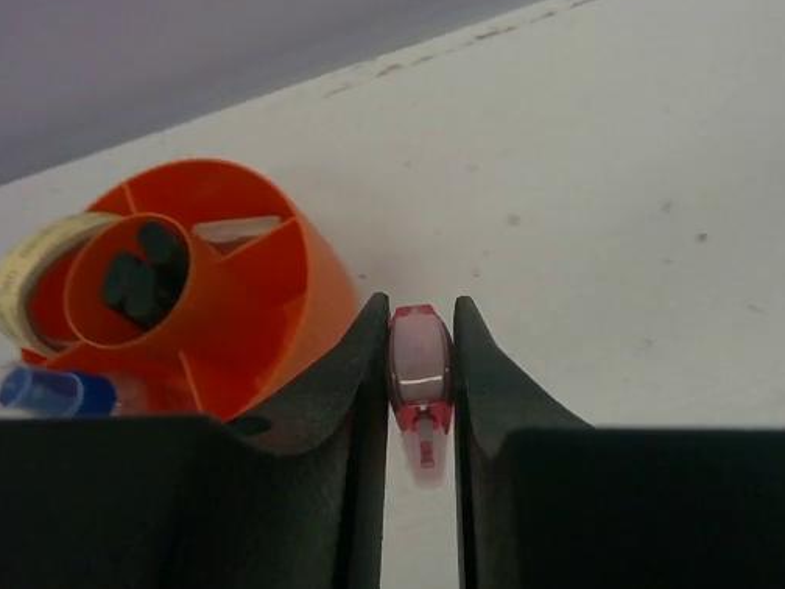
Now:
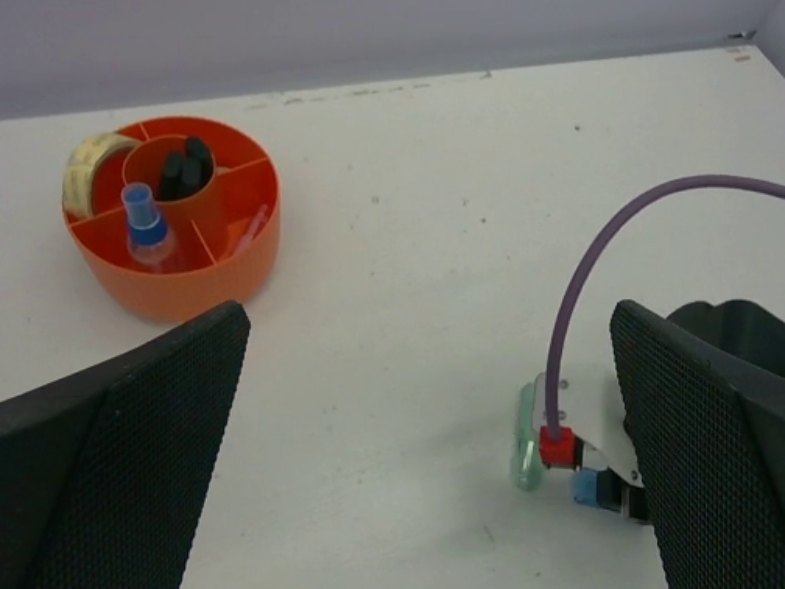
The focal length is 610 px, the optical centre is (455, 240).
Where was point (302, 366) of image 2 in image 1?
[404, 531]
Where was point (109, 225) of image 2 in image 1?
[78, 366]
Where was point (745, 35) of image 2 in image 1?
out of view
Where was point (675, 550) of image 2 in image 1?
on the gripper
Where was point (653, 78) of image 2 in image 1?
out of view
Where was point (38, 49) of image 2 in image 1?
[55, 75]
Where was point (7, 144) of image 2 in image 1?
[57, 201]
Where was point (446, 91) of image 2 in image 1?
[625, 2]
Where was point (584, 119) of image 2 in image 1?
out of view
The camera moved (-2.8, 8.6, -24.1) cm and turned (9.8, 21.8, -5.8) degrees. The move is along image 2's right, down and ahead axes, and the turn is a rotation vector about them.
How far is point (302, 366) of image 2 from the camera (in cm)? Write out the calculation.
Same point in image 1: (404, 531)
Lens distortion: small
Without the rotation = (404, 531) rotated by (-9.8, -21.8, 5.8) degrees = (82, 703)
Parallax in y = 703 - 366 = 337 px
Pixels from centre = 703 - 240 = 463 px
Depth = (focal length * move down - pixels from centre * move ahead) / parallax = (610 * 8.6 - 463 * (-24.1)) / 337 = (5246 - (-11158.3)) / 337 = 16404.3 / 337 = 48.7 cm
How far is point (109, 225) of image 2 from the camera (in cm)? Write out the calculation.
Same point in image 1: (78, 366)
Lens distortion: small
Without the rotation = (78, 366) rotated by (-9.8, -21.8, 5.8) degrees = (-443, 491)
Parallax in x = -443 - 109 = -552 px
Pixels from centre = -443 - 455 = -898 px
Depth = (focal length * move right - pixels from centre * move ahead) / parallax = (610 * (-2.8) - (-898) * (-24.1)) / (-552) = (-1708 - 21641.8) / (-552) = -23349.8 / (-552) = 42.3 cm
